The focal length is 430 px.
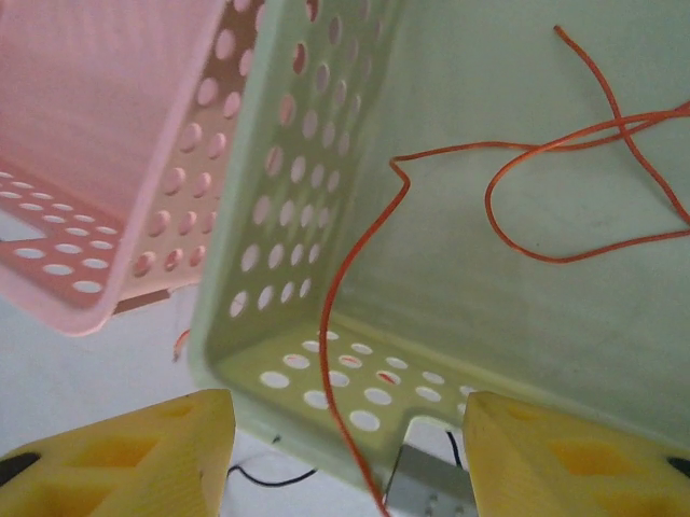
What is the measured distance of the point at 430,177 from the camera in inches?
6.86

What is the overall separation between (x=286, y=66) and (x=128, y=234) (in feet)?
0.217

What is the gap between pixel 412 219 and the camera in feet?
0.583

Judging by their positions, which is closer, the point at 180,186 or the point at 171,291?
the point at 180,186

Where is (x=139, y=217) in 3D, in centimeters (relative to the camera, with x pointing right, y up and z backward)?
(-5.9, 1.2, -12.3)

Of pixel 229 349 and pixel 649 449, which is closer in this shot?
pixel 649 449

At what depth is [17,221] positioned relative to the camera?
7.33 inches

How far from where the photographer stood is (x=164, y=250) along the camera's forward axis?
14.1 cm

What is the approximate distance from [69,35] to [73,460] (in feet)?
0.808

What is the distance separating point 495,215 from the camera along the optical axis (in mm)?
168

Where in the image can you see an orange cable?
(344,267)

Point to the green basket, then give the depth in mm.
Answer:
(485, 215), 169 mm

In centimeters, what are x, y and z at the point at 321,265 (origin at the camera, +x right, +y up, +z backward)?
(-0.9, -0.3, -17.9)

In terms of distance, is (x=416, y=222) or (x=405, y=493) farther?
(x=416, y=222)

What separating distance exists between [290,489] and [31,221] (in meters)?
0.171

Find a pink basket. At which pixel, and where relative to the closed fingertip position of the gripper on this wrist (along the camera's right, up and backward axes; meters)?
[98,141], offset (-0.132, 0.096, -0.130)

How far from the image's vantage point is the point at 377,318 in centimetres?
18.5

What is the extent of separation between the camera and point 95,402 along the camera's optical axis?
240 mm

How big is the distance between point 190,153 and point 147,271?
41mm

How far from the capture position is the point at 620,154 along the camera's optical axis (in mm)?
154
